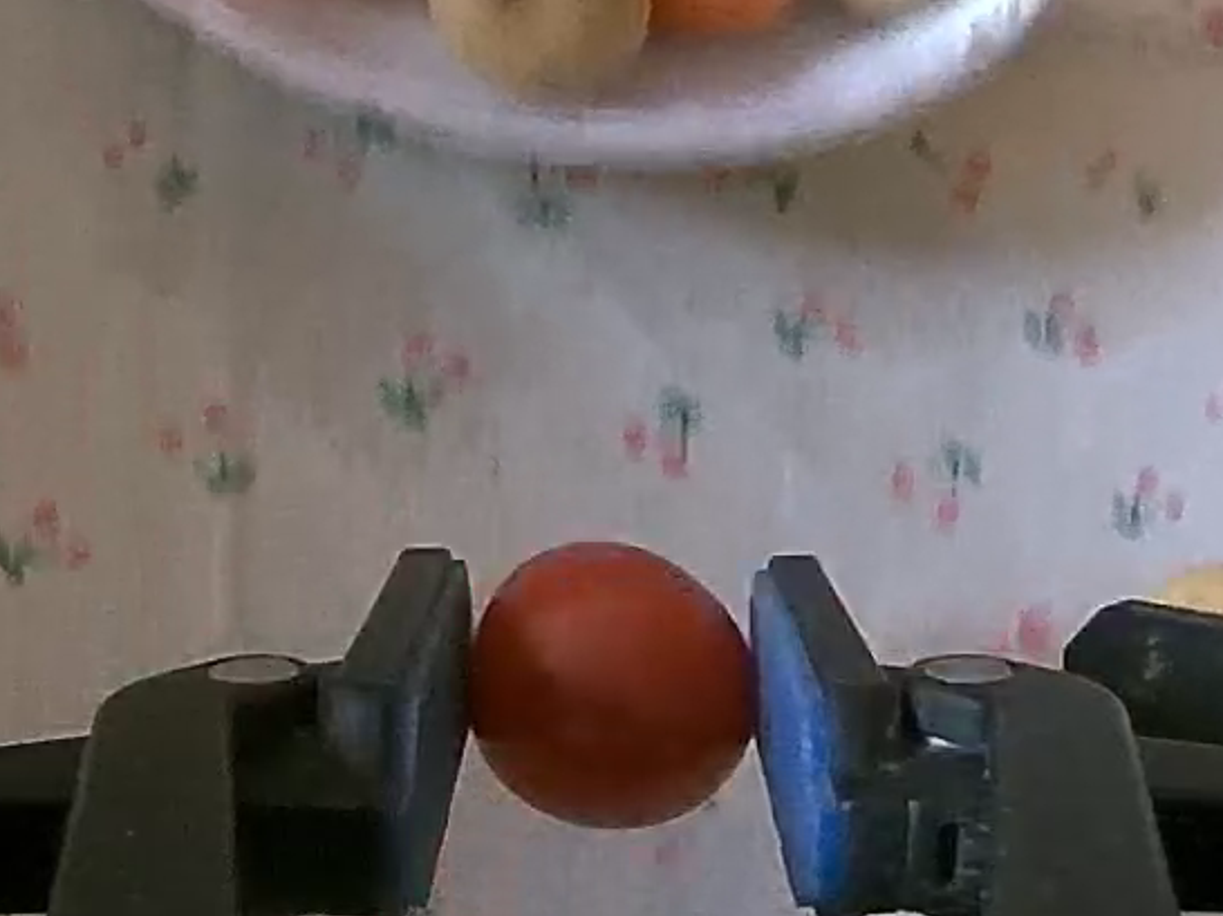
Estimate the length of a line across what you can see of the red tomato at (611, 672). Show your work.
Physical size ≈ 2.6 cm
Opposite edges: (611, 545), (611, 827)
Apparent size = 827 − 545 = 282 px
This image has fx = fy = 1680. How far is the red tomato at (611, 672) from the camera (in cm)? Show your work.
Distance from the camera = focal length × physical size ÷ apparent size = 1680 × 2.6 ÷ 282 = 15.5 cm
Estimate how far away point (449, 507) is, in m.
0.221
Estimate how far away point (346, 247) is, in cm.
23.9
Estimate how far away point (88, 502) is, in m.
0.207
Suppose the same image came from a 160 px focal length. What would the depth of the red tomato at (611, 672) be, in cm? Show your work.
Distance from the camera = focal length × physical size ÷ apparent size = 160 × 2.6 ÷ 282 = 1.5 cm
